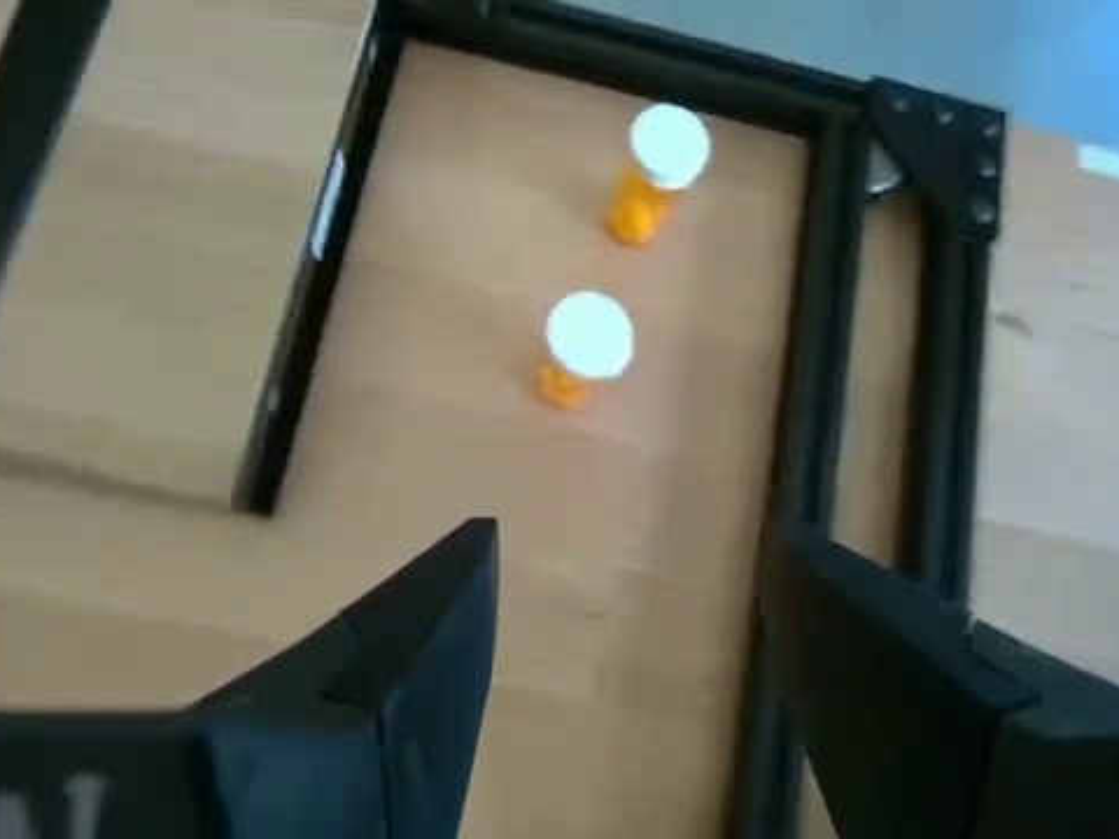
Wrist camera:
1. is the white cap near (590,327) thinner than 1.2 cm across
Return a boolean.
False
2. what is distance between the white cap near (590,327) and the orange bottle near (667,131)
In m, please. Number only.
0.076
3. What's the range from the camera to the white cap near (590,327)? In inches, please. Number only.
9.2
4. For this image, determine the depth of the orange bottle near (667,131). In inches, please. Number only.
9.9
